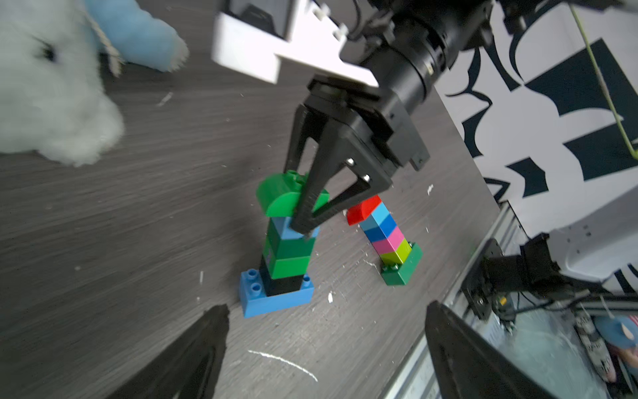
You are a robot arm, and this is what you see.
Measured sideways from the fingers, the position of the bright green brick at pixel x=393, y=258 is 9.3 cm right.
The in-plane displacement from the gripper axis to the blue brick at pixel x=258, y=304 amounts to 5.6 cm left and 7.5 cm down.
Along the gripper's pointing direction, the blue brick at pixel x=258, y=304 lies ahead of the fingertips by 6.5 cm.
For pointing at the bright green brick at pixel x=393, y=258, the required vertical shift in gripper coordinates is down.
